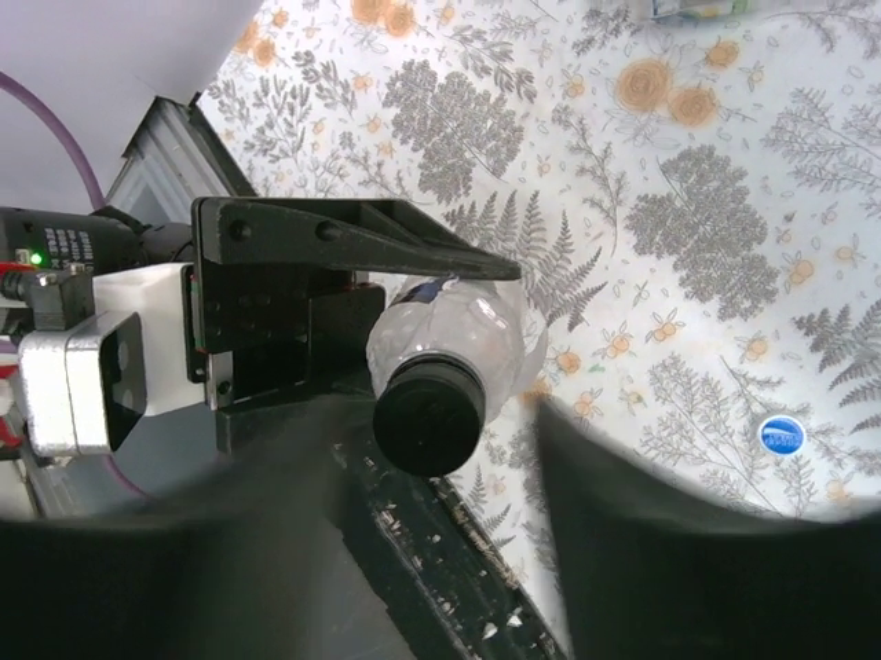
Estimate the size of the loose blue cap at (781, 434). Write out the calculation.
True size ≈ 2.7 cm
Opposite edges: (781, 415), (781, 455)
Apparent size = 455 − 415 = 40 px
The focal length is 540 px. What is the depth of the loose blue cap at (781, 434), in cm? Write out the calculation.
Distance = focal length × true size ÷ apparent size = 540 × 2.7 ÷ 40 = 36.5 cm
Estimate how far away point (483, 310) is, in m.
0.183
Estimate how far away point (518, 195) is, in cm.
45.8
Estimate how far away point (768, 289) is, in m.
0.377
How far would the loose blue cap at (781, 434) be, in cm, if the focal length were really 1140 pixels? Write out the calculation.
Distance = focal length × true size ÷ apparent size = 1140 × 2.7 ÷ 40 = 77.0 cm
